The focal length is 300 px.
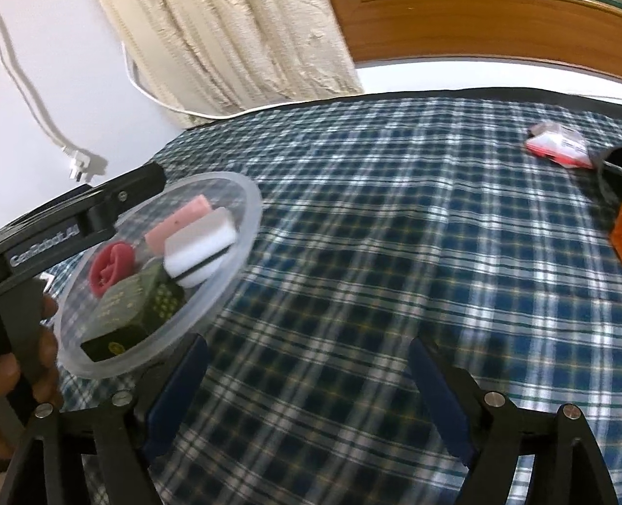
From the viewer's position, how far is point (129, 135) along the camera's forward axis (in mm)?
529

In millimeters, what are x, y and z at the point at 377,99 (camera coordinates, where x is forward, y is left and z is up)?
(403, -100, 229)

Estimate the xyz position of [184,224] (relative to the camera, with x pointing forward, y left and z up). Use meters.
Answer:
(0.259, 0.116, 0.026)

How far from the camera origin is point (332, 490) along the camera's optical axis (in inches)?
3.85

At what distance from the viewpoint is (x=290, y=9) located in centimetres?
34.0

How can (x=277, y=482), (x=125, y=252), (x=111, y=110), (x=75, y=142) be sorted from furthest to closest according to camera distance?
(x=111, y=110)
(x=75, y=142)
(x=125, y=252)
(x=277, y=482)

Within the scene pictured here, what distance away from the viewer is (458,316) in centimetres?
14.0

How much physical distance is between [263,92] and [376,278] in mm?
461

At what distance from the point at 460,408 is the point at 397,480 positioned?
0.059 metres

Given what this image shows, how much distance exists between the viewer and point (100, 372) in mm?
139

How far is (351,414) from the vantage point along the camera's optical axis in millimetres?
122

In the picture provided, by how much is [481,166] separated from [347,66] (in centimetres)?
30.0

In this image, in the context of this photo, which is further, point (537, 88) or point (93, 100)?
point (93, 100)

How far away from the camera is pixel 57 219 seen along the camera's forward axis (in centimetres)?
8.4

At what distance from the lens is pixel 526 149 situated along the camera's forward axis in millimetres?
220

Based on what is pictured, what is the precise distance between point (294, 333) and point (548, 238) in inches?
6.78

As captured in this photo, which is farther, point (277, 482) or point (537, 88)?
point (537, 88)

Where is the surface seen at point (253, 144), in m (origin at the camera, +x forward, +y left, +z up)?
(0.406, 0.082, 0.153)

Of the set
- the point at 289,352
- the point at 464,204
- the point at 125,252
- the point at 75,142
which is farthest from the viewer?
the point at 75,142

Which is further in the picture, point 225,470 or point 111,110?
point 111,110

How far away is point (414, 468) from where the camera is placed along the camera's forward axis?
3.75 inches

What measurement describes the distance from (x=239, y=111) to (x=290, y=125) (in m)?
0.204

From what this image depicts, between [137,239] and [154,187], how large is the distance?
0.200 m
